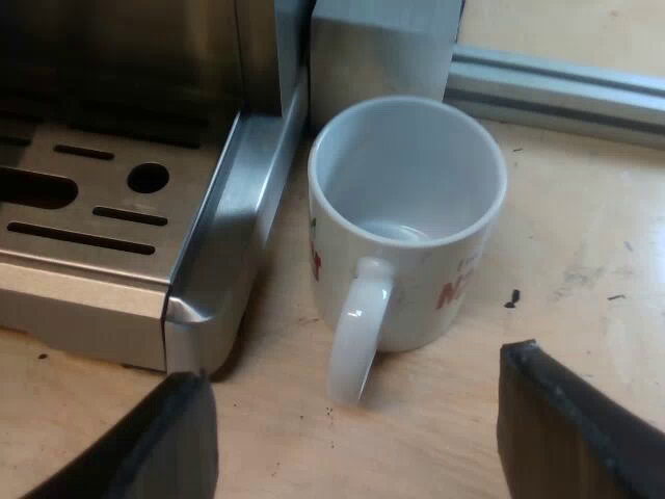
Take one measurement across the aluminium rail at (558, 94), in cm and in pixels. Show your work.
Real span ≈ 4.0 cm
Opposite edges: (553, 129), (564, 63)
Span in the image = √((564 - 553)² + (129 - 63)²) = 67 px
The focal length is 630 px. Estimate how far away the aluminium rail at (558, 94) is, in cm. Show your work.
Distance = focal length · real span / span in the image = 630 · 4.0 / 67 = 37.6 cm
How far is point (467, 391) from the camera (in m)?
0.313
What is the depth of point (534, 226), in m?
0.370
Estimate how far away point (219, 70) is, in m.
0.315
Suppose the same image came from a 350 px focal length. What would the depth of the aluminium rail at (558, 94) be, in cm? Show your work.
Distance = focal length · real span / span in the image = 350 · 4.0 / 67 = 20.9 cm
